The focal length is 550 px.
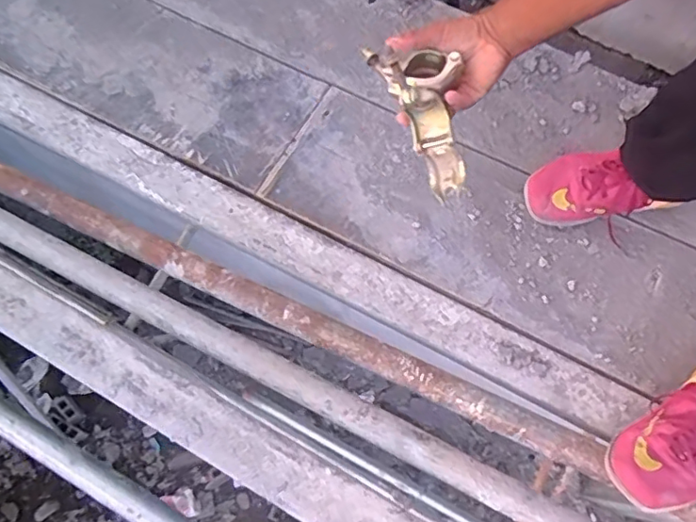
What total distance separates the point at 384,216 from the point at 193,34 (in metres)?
0.505

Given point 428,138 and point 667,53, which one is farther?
point 667,53

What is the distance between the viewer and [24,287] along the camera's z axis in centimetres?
82.7

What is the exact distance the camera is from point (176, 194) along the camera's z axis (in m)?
0.885

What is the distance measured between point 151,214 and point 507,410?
0.614 meters

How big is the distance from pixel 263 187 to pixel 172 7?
1.429 ft

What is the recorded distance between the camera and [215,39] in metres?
1.011

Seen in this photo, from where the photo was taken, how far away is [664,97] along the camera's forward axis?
64.4 cm

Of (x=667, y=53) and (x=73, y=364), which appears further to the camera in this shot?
(x=667, y=53)

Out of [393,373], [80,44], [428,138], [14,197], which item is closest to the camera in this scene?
[428,138]

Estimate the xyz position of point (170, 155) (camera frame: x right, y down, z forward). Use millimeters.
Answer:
(-296, -176, 917)

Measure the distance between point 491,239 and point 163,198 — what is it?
1.742ft

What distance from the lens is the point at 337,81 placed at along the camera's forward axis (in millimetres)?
994

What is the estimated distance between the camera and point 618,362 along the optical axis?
0.802 m

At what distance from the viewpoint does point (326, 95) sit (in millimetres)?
983

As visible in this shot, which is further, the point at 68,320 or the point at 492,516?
the point at 68,320

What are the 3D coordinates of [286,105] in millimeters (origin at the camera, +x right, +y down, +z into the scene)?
(-108, -277, 970)

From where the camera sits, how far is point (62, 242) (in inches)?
33.49

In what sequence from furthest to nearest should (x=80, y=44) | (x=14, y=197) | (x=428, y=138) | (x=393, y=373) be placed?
(x=80, y=44), (x=14, y=197), (x=393, y=373), (x=428, y=138)

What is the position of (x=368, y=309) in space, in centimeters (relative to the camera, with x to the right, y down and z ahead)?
(3.1, 7.3, 82.2)

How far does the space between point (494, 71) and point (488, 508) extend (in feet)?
1.822

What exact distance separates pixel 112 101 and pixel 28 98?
0.481 ft

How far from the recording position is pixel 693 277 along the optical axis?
0.863m
